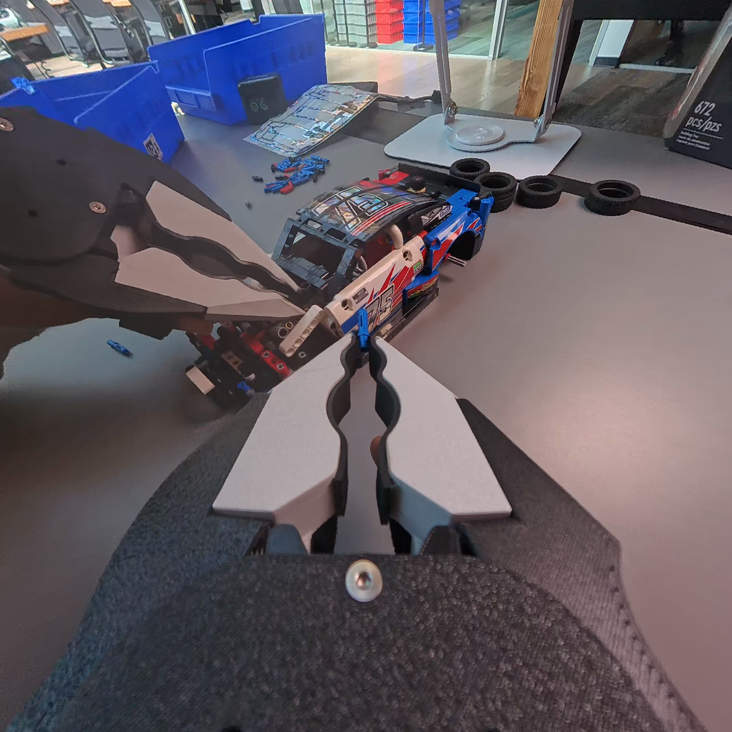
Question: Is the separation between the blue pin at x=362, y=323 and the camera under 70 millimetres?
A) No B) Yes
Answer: A) No

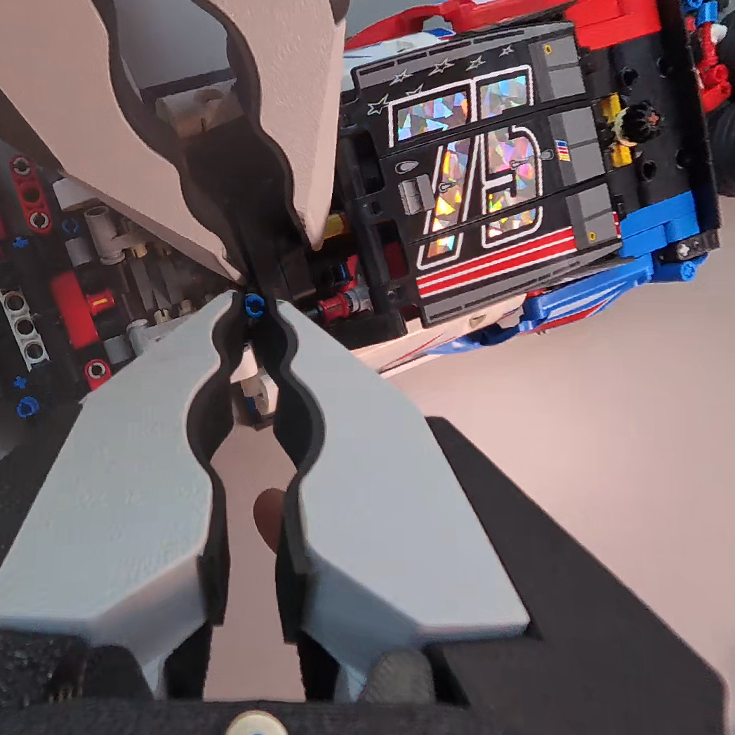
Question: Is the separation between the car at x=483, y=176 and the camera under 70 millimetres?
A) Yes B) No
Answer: B) No

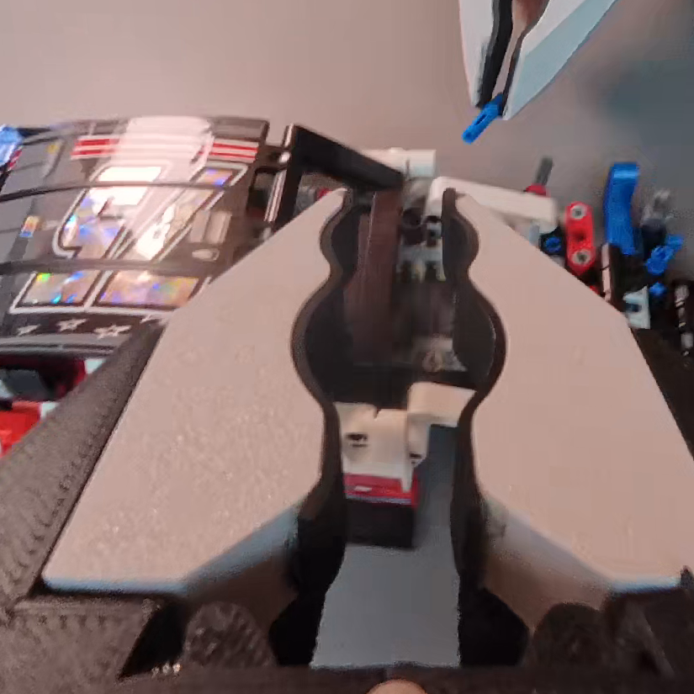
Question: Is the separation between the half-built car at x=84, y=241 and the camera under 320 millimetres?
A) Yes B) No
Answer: A) Yes

